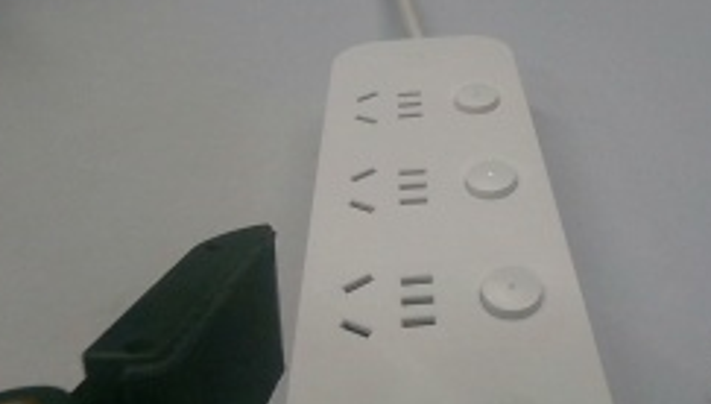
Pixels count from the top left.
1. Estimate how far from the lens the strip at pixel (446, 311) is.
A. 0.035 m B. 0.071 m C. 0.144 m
C
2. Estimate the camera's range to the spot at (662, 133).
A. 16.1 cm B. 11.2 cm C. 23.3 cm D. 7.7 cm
C
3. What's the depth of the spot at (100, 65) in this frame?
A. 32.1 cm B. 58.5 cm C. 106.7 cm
A
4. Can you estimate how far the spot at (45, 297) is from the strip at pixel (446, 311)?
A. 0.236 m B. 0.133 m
B
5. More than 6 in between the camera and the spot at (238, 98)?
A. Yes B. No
A
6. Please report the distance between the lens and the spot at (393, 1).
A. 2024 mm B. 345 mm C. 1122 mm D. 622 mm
B
